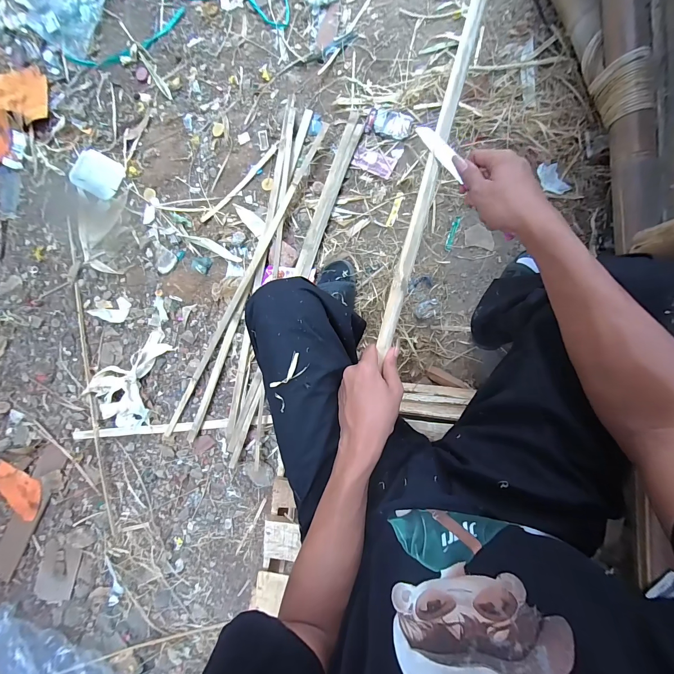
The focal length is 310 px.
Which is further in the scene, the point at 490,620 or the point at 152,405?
the point at 152,405

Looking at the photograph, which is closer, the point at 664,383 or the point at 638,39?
the point at 664,383

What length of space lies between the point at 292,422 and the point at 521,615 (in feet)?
0.869

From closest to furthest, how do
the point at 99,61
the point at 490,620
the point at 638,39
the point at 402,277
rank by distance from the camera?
the point at 490,620, the point at 402,277, the point at 638,39, the point at 99,61

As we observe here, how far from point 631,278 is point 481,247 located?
48.3cm

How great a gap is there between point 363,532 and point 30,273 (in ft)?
4.144

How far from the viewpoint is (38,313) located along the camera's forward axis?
1.002 metres

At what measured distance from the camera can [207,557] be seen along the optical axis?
0.925 meters

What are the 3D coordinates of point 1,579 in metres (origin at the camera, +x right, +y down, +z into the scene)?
(-1.092, 0.791, 1.018)

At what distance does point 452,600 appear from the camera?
254 mm

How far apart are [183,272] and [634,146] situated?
1.032m

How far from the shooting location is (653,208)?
0.511 meters

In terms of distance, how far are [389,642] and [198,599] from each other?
100.5cm

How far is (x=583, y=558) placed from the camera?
0.849ft

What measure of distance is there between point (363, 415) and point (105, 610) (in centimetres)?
123.8

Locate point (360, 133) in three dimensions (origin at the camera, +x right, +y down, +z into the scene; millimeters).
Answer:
(62, -546, 836)

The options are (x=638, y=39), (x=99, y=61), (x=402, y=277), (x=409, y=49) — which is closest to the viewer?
(x=402, y=277)

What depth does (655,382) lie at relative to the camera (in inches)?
10.20

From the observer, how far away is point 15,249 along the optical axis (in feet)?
3.312

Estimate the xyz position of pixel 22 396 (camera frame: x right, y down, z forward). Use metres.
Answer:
(-1.020, 0.194, 1.014)

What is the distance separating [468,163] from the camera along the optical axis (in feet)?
1.239

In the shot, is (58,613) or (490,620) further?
(58,613)

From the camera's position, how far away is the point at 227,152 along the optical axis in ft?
2.966
